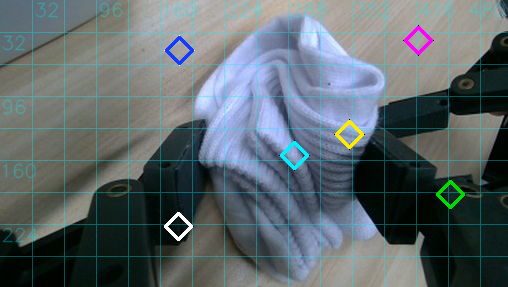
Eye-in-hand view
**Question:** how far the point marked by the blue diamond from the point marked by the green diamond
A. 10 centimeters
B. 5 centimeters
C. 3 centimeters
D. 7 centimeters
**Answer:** A.

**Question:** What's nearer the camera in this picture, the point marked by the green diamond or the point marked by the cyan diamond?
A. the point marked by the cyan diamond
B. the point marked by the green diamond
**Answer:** B.

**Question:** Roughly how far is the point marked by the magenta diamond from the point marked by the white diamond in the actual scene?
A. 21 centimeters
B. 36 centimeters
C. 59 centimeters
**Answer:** A.

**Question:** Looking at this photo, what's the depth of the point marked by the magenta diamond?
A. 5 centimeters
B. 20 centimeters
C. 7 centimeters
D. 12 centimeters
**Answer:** B.

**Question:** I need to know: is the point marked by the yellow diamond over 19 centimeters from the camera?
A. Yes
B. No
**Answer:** B.

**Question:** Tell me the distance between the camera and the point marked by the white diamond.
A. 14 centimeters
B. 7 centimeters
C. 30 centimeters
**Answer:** B.

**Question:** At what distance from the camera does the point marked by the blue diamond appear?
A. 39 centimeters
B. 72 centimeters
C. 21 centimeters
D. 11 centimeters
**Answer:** D.

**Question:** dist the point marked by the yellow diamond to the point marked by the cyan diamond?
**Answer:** 2 centimeters

